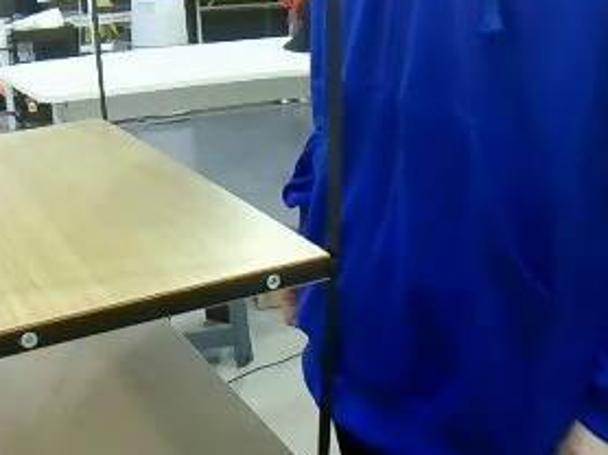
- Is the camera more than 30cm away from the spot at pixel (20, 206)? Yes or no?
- Yes
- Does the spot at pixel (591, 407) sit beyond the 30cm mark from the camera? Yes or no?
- Yes
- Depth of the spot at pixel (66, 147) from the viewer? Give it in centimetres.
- Around 63.6cm
